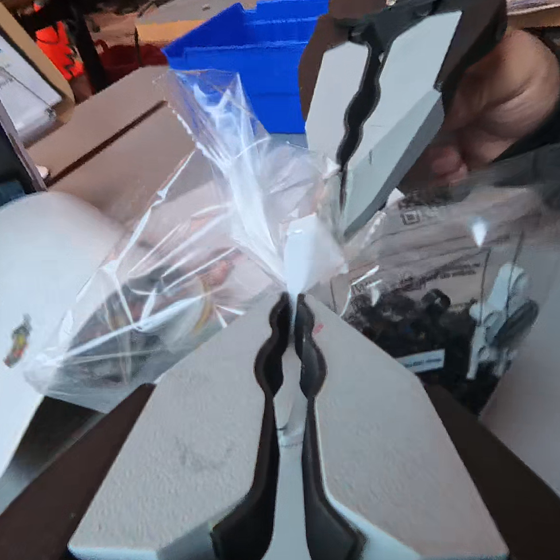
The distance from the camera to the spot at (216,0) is 94 cm.
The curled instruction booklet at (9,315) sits 31 cm from the camera.
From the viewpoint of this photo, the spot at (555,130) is 28 cm away.
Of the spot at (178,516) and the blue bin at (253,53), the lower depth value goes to the spot at (178,516).
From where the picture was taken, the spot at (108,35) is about 430 cm away.
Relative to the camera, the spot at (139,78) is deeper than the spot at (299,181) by 73 cm.
